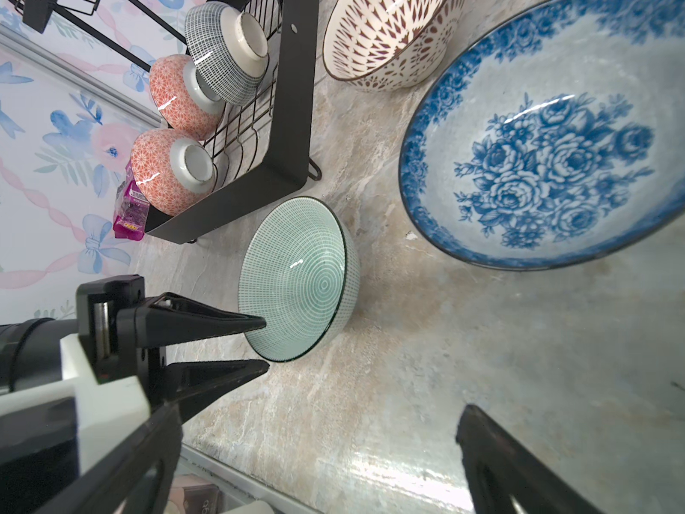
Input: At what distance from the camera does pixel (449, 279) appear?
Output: 7.9 inches.
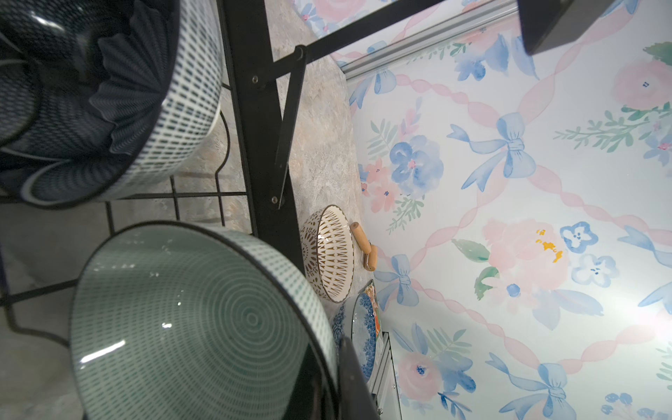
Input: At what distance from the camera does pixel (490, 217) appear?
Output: 23.0 inches.
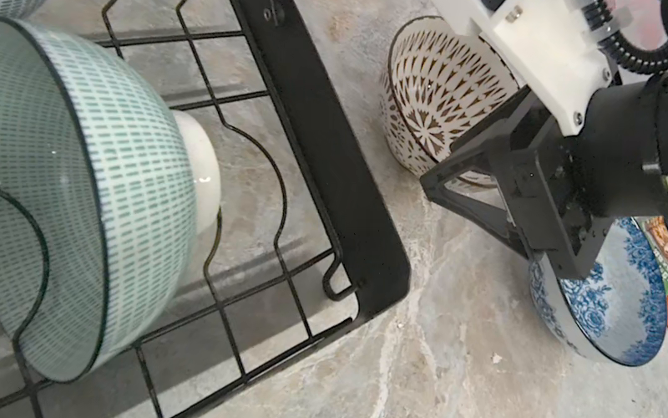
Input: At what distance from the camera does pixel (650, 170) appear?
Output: 8.3 inches.
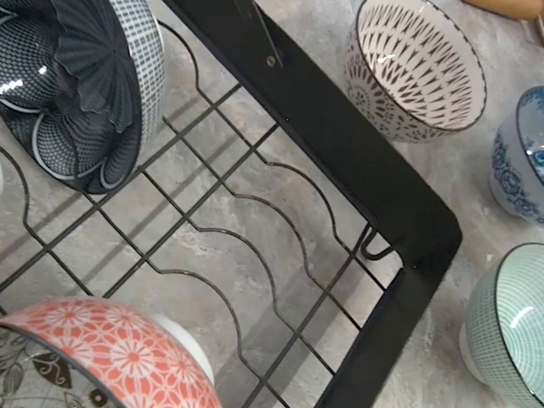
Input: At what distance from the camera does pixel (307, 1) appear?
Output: 17.2 inches.
